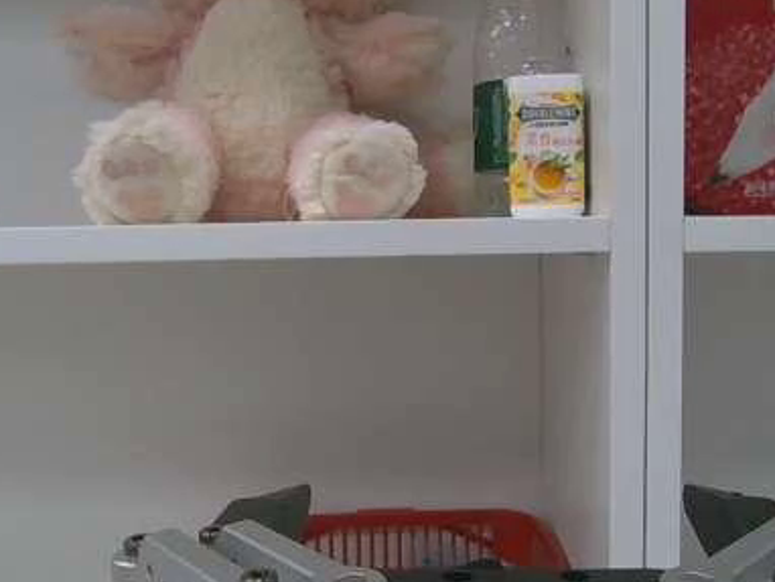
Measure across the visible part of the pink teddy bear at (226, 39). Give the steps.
Actual size ≈ 23.8 cm
Edge pixels: (70, 43), (443, 35)
Size in the image = √((443 − 70)² + (43 − 35)²) = 373 px
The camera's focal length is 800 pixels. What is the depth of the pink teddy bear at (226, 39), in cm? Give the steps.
Depth = focal length × actual size ÷ size in the image = 800 × 23.8 ÷ 373 = 51.0 cm
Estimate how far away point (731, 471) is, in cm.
66.6
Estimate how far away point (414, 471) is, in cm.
65.2
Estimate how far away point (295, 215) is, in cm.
48.5
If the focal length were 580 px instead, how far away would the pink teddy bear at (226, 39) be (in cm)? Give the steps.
Depth = focal length × actual size ÷ size in the image = 580 × 23.8 ÷ 373 = 37.0 cm
